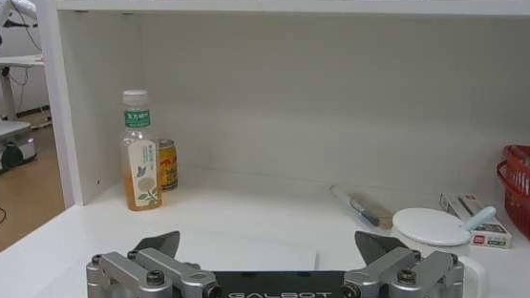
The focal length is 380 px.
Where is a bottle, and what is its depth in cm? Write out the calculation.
Location: (139, 149)
Edge pixels: (133, 89), (145, 209)
Size in the image = sqrt((145 - 133)^2 + (209 - 89)^2) = 121 px
Actual size: about 20.3 cm
Depth = focal length * actual size / size in the image = 380 * 20.3 / 121 = 63.8 cm
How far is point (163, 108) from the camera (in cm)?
82.4
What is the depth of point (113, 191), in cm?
72.0
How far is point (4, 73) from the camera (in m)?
3.386
